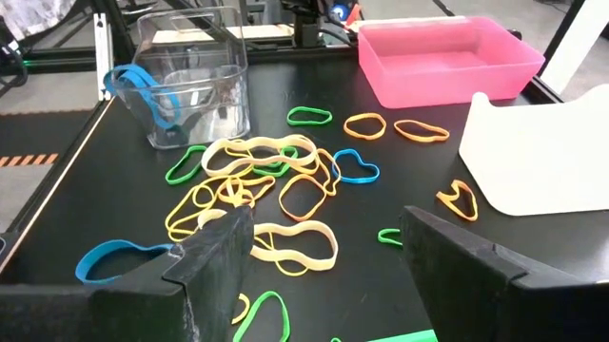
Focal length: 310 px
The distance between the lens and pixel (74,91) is 236.1 centimeters.
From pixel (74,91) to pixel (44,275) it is 263.1 centimeters.
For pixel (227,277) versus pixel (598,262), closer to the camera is pixel (227,277).
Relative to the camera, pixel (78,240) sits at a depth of 34.2 centimeters.
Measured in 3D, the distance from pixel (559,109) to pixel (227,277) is 47.9 centimeters.
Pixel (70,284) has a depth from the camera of 30.7 centimeters.
